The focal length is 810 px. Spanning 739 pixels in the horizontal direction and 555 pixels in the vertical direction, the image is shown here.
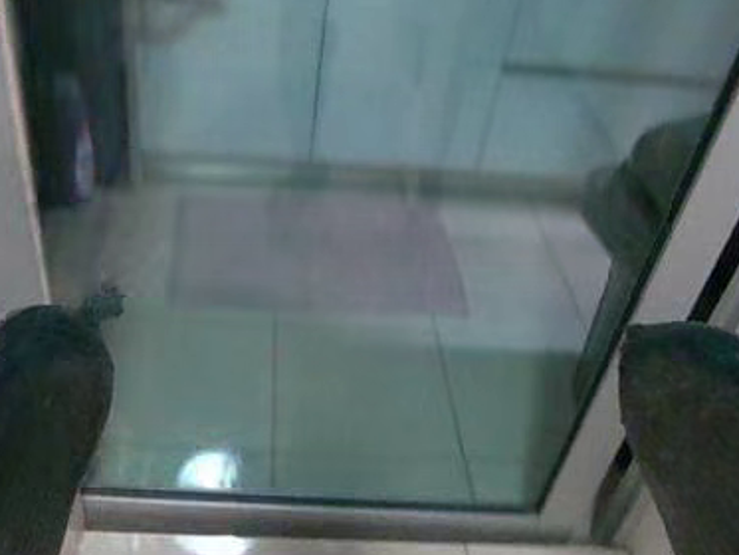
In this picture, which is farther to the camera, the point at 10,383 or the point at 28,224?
the point at 28,224

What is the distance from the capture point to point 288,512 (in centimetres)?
97.9

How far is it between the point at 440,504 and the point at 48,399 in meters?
1.05

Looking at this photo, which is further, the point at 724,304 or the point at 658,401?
the point at 724,304

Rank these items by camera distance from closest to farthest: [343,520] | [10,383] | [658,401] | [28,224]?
1. [10,383]
2. [658,401]
3. [28,224]
4. [343,520]

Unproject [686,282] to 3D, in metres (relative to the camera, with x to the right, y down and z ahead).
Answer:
(0.312, 0.005, 0.822)

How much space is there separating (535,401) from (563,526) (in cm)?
17.8

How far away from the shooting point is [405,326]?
90.3 centimetres

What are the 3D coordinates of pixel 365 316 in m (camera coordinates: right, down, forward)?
(-0.005, 0.043, 0.894)

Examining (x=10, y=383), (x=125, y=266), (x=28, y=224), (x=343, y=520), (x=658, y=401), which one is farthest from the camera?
(x=343, y=520)

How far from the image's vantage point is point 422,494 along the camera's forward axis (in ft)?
3.55

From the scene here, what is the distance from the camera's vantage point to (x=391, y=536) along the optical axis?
1.01 m

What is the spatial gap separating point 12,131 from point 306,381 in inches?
17.81

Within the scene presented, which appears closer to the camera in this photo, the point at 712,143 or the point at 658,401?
the point at 658,401

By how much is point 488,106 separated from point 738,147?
0.21 metres

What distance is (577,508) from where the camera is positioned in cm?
101.8

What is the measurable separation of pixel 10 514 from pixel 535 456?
3.383 ft

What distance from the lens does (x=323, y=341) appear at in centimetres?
90.5

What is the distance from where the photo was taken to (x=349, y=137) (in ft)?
2.60

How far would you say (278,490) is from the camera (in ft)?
3.45

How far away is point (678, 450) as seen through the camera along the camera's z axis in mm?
91

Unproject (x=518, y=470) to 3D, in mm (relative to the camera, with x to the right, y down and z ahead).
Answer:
(192, 251, 1067)

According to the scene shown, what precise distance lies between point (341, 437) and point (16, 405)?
0.94 metres
